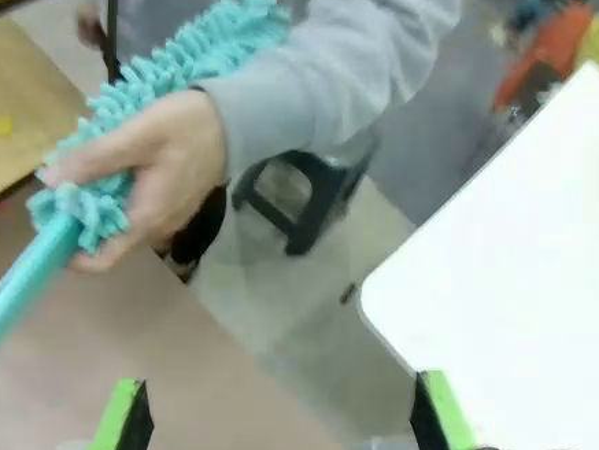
**Looking at this photo, what's the depth of the surface at x=594, y=133? Spell it out.**
One hundred two centimetres

**Camera-to-surface at x=10, y=391 range? Spell it out.**
Forty-two centimetres

**Range to the surface at x=221, y=294? Spell it out.**
One hundred forty-nine centimetres

**Where along the depth axis is the surface at x=129, y=298, counting from the camera? Spell it out.**
Fifty-two centimetres

**Depth reading at the surface at x=363, y=139? Spell it out.**
One hundred thirty-two centimetres

**I need the actual distance from the surface at x=221, y=294 to the surface at x=10, y=391, not the on-screen one. Spell it out.**
One hundred six centimetres

**How far is the surface at x=60, y=346 from me, looking through this camera? Spell it out.**
Forty-seven centimetres

